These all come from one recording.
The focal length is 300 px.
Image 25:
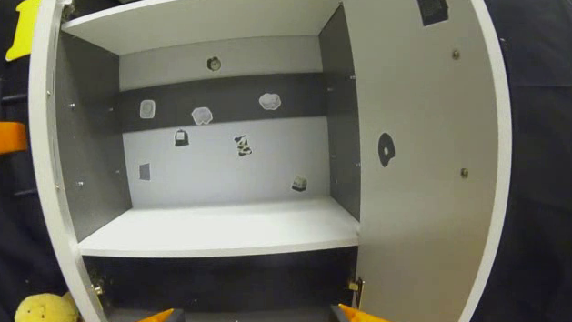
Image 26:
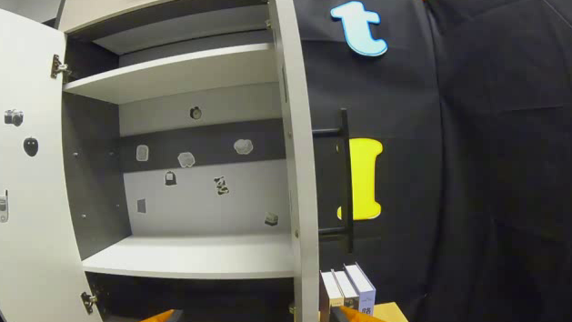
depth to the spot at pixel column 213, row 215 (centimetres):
73.4
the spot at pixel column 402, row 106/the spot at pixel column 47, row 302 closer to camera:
spot at pixel column 47, row 302
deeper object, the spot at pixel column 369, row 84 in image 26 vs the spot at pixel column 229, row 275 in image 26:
spot at pixel column 369, row 84 in image 26
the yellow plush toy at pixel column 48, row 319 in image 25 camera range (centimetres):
38.5
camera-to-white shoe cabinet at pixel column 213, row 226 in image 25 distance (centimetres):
49.2
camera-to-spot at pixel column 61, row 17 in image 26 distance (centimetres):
46.6
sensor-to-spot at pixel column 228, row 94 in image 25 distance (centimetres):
62.9
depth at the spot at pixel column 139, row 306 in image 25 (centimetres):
47.1
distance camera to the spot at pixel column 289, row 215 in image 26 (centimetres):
73.4
